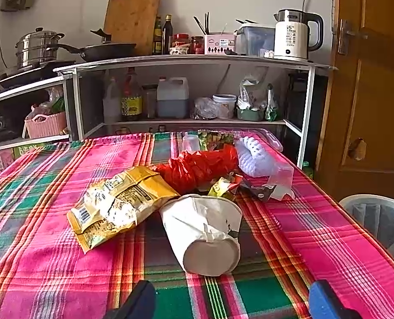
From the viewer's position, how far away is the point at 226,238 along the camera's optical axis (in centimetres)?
19.5

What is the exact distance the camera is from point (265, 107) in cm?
133.6

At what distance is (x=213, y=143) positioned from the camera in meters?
0.385

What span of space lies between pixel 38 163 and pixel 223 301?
483 millimetres

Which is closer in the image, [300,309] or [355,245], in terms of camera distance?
[300,309]

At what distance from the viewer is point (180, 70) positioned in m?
1.402

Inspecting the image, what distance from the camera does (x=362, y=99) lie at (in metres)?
1.085

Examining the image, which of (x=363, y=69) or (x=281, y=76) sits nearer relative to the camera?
(x=363, y=69)

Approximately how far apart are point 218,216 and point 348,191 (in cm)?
131.7

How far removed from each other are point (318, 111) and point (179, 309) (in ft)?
4.238

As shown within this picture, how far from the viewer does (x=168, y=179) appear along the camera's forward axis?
31.2cm

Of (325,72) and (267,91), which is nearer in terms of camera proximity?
(325,72)

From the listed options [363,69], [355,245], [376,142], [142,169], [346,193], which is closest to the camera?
[355,245]

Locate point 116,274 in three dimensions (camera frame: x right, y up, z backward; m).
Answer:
(-0.074, -0.097, -0.205)

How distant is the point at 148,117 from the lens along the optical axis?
1384mm

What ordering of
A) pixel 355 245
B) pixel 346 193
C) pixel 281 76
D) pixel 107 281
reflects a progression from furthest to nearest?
pixel 281 76 → pixel 346 193 → pixel 355 245 → pixel 107 281

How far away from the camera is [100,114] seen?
4.360 ft

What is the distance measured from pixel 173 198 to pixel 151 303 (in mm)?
173

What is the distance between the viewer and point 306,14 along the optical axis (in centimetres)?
91.4

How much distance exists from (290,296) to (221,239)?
0.236 feet

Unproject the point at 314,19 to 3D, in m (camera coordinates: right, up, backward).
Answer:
(0.456, 0.625, -0.914)

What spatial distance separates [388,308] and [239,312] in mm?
132

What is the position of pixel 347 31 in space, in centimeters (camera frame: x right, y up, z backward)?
(65.4, 64.6, -95.8)
